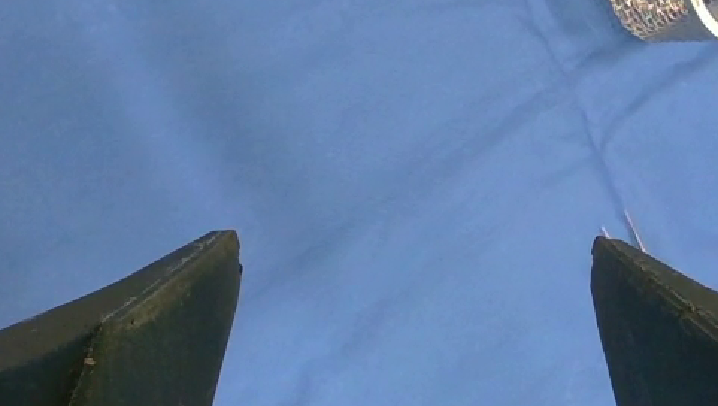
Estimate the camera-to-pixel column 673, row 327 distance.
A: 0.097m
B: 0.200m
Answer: A
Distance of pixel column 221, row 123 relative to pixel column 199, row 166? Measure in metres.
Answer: 0.022m.
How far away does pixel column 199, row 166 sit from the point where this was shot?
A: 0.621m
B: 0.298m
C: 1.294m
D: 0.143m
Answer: B
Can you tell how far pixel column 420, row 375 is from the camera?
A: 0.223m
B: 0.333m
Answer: B
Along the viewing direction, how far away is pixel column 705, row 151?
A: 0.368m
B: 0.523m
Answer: A
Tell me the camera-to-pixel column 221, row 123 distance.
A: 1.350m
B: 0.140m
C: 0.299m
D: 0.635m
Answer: C
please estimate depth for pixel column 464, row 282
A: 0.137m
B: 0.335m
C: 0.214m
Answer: B
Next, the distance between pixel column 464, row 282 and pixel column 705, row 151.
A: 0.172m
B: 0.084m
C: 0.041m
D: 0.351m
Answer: A
